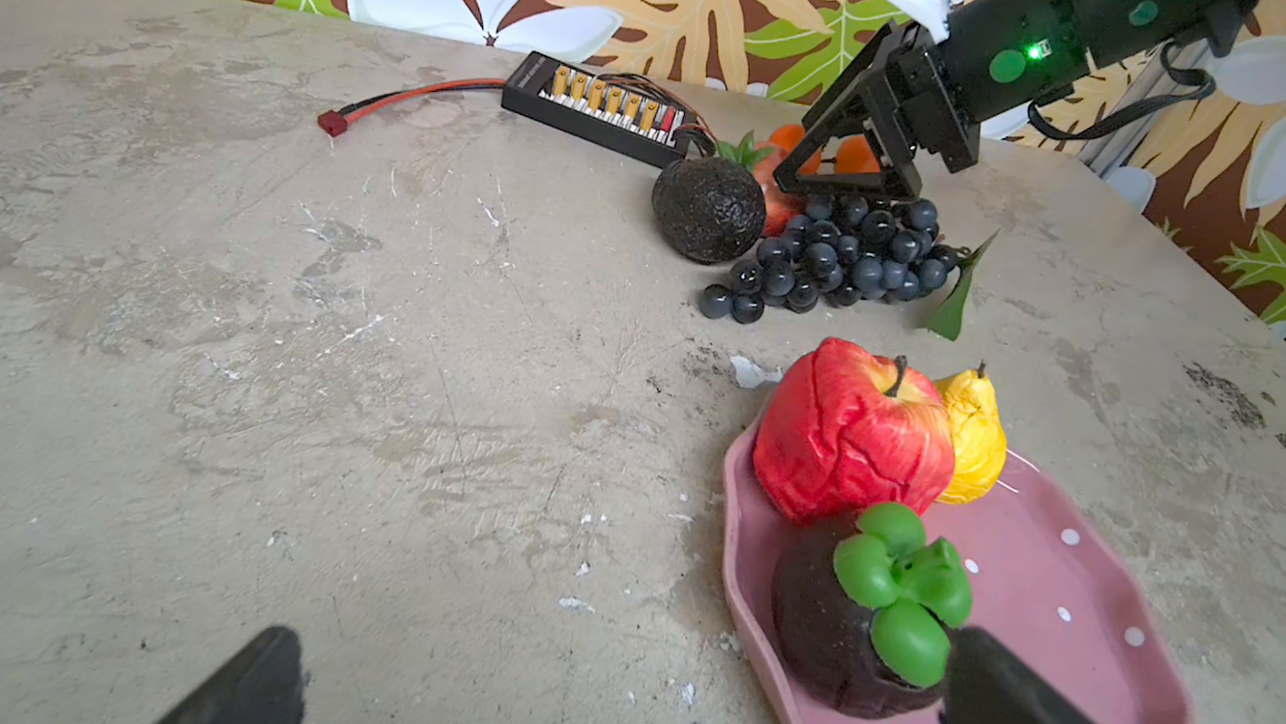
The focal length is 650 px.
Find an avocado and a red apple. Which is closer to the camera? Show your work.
Avocado: at (707, 195), depth ≈ 36.7 cm
Red apple: at (855, 445), depth ≈ 23.7 cm
Depths: 23.7 < 36.7
Answer: red apple
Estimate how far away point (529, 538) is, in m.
0.252
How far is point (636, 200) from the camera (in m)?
0.435
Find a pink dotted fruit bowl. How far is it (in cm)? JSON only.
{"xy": [1062, 606], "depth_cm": 28.7}
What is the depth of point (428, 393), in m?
0.285
